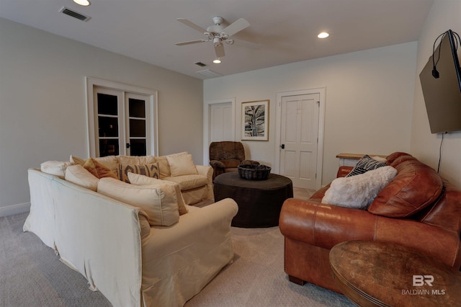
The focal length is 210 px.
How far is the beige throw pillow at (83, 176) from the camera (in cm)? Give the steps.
Edge pixels: (65, 169), (98, 182)
Actual size ≈ 29.3 cm
Apparent size = √((98 − 65)² + (182 − 169)²) = 35 px
Distance from the camera = focal length × actual size ÷ apparent size = 210 × 29.3 ÷ 35 = 175.8 cm
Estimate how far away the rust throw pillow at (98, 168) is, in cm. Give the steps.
Edge pixels: (84, 163), (118, 179)
Actual size ≈ 37.0 cm
Apparent size = √((118 − 84)² + (179 − 163)²) = 38 px
Distance from the camera = focal length × actual size ÷ apparent size = 210 × 37.0 ÷ 38 = 204.5 cm
